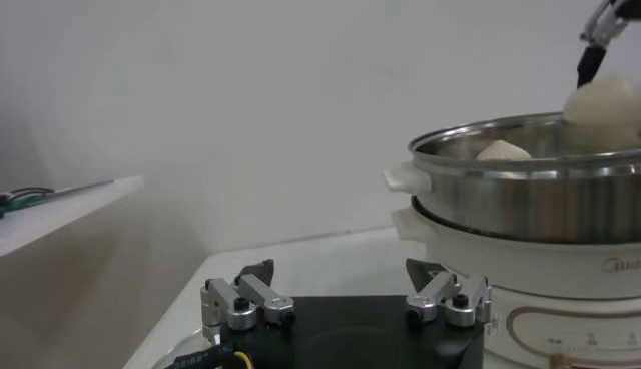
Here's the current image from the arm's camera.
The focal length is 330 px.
- Do you know how wide the handle at pixel (408, 179) is?
- About 52 mm
- Range to the handle at pixel (408, 179)?
- About 362 mm
